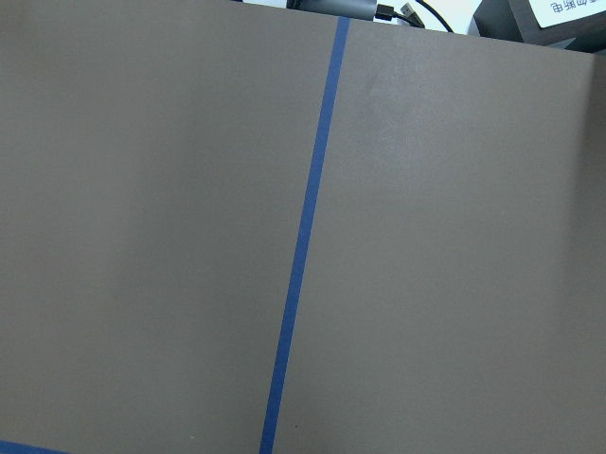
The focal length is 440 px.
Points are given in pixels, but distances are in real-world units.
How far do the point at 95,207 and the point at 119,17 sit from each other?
0.557 feet

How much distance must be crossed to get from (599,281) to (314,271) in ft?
0.765

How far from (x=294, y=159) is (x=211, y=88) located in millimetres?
95

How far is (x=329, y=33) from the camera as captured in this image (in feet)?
1.246

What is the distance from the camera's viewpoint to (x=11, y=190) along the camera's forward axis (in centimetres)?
37.0

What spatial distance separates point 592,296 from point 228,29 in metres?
0.379

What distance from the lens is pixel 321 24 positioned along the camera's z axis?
1.249ft

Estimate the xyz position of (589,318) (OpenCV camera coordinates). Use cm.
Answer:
(23.2, 7.5, 35.3)

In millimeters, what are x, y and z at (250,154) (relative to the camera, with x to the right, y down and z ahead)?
(-45, -60, 370)

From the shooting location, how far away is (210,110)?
375 mm

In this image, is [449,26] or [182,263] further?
[449,26]

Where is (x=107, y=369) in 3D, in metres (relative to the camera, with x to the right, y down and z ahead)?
(-0.159, 0.117, 0.354)

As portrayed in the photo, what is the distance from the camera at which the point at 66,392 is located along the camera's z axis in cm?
35.3

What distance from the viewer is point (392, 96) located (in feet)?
1.226

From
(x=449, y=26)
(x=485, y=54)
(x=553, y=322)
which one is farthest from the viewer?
(x=449, y=26)

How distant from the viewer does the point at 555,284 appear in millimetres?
356

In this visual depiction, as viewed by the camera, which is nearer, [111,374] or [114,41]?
[111,374]

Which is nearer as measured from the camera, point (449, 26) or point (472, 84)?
point (472, 84)

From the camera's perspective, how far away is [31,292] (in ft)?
1.186

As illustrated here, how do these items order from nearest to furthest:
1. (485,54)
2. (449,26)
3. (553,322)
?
1. (553,322)
2. (485,54)
3. (449,26)

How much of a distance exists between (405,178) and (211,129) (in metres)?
0.170

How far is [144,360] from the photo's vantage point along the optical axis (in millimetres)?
354

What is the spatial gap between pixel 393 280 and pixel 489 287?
0.078m
